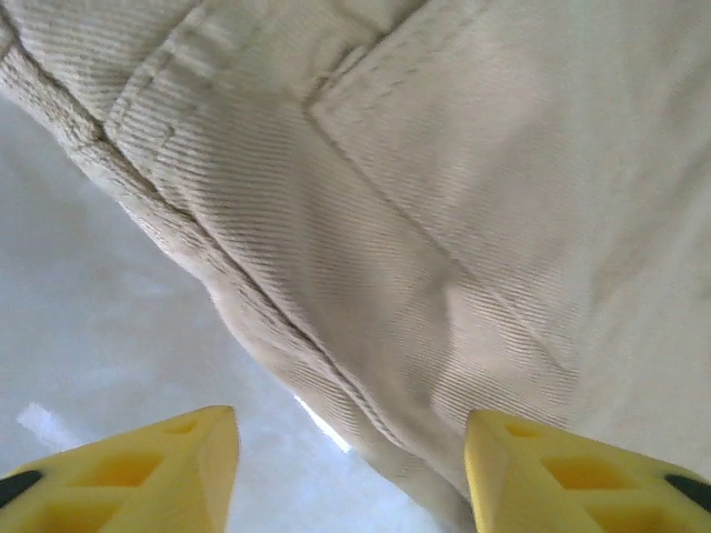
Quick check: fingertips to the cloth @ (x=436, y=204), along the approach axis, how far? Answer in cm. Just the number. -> 7.4
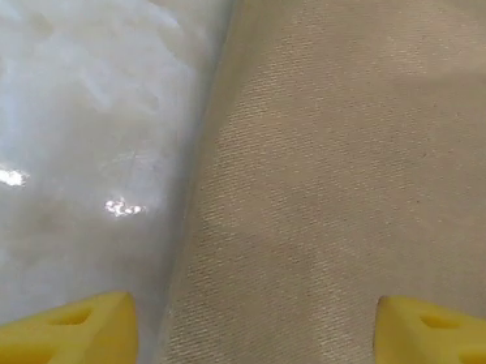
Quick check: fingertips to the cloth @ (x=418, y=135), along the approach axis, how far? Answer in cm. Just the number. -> 14.1
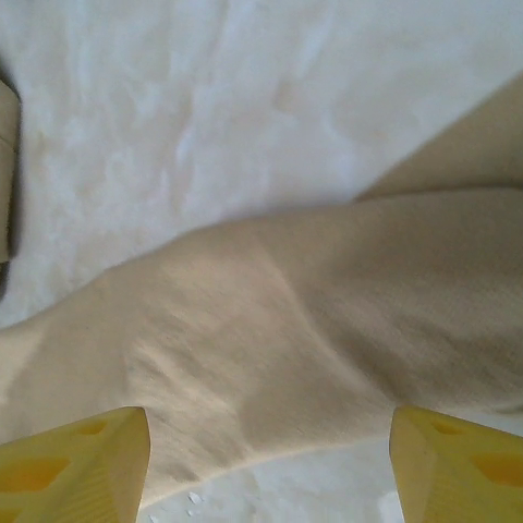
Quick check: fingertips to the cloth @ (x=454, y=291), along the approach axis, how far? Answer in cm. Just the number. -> 2.2
